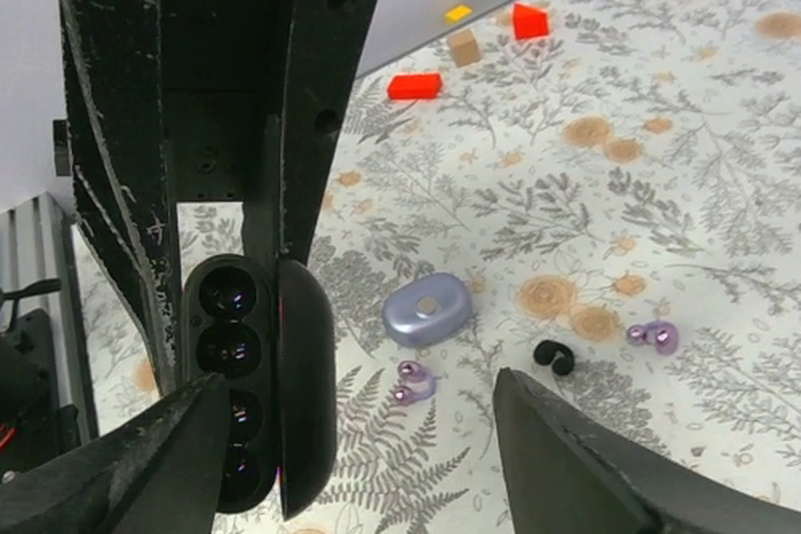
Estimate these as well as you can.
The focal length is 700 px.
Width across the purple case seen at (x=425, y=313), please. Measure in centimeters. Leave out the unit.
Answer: 4
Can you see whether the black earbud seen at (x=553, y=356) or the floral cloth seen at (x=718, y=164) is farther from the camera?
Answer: floral cloth
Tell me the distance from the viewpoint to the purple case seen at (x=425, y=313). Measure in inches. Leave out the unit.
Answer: 19
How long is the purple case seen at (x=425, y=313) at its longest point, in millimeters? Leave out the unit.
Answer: 63
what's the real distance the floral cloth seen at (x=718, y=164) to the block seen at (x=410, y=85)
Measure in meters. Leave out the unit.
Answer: 0.30
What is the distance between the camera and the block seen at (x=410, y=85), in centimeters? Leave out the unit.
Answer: 69
